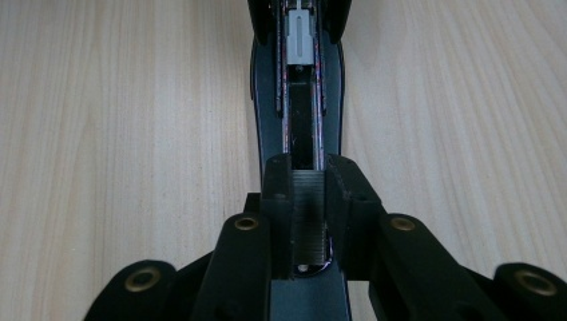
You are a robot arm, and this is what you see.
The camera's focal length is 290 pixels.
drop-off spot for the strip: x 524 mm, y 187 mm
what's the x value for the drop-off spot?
524 mm
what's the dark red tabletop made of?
it's not dark red, it's pale with a wood grain
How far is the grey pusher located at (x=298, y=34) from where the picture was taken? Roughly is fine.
~5 inches.
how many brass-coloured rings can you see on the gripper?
there are four brass-coloured rings.
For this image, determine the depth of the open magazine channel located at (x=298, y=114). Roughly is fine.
~5 inches.
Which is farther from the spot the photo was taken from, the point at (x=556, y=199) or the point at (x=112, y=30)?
The point at (x=112, y=30).
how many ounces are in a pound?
16 ounces
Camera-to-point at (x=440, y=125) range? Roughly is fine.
~7 inches.
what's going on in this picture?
a black gripper is holding a strip of staples at an open dark stapler on a light wood-grain surface.
